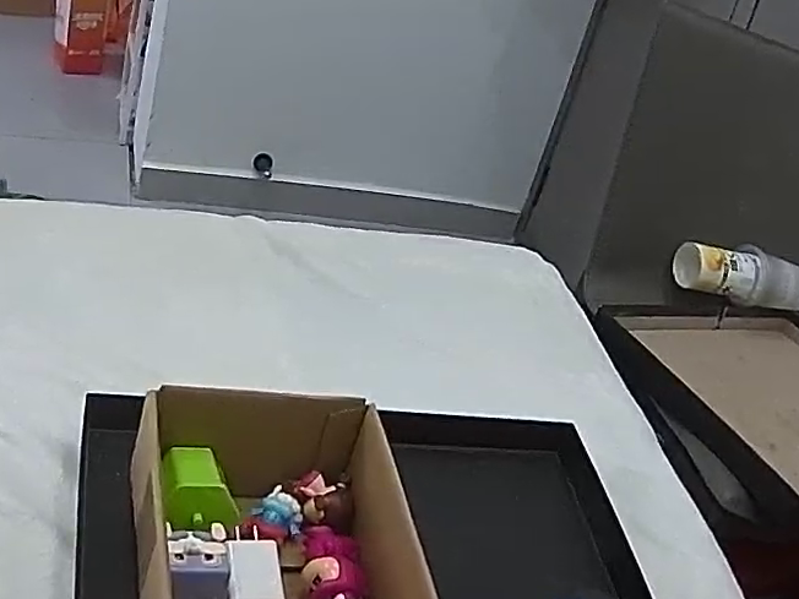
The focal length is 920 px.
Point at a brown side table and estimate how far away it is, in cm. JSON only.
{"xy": [759, 399], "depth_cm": 92.5}
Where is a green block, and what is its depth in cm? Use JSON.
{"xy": [195, 483], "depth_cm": 56.0}
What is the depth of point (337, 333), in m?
0.83
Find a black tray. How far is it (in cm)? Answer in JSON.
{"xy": [526, 545], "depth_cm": 65.1}
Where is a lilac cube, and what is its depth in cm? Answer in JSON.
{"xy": [199, 570], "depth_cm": 51.8}
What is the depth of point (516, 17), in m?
1.74
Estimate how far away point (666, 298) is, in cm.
108.9
